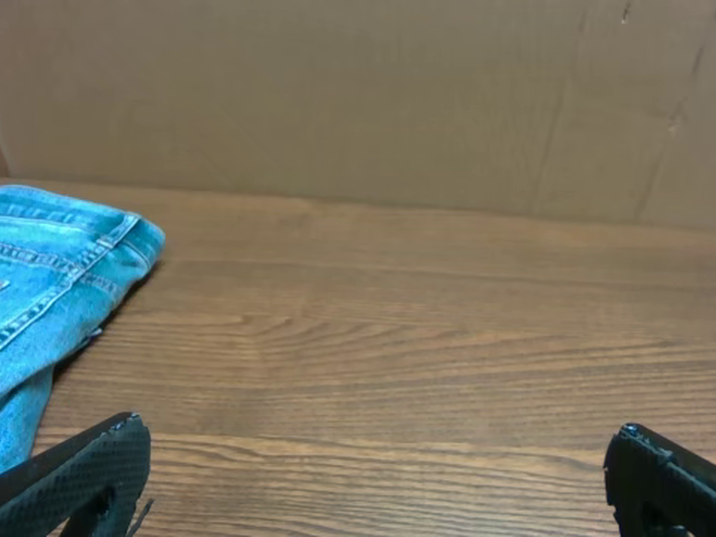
- What distance separates the spot at pixel column 61, row 495 from the camera in meters? Answer in a sentence.
- From the lens, the spot at pixel column 61, row 495 is about 0.072 metres away.
- Camera distance of the spot at pixel column 231, row 114 in meters? Answer in a sentence.
- From the viewpoint of this photo, the spot at pixel column 231, row 114 is 0.567 metres away.
- How far is the spot at pixel column 202, row 351 from where the picture was taken in meters? Answer in a sentence.
- The estimated depth of the spot at pixel column 202, row 351 from the camera is 0.360 metres.
- Guess how far the spot at pixel column 698, row 440 is from the lens. Measure in meters. Answer in a sentence.
- From where the picture was taken, the spot at pixel column 698, row 440 is about 0.311 metres away.
- Distance, the spot at pixel column 231, row 114 to the spot at pixel column 61, row 495 in meters? Answer in a sentence.
- The straight-line distance between the spot at pixel column 231, row 114 and the spot at pixel column 61, row 495 is 0.548 metres.
- what depth is the spot at pixel column 297, row 215 at
Measure in meters. Answer in a sentence.
- In this image, the depth of the spot at pixel column 297, row 215 is roughly 0.571 metres.
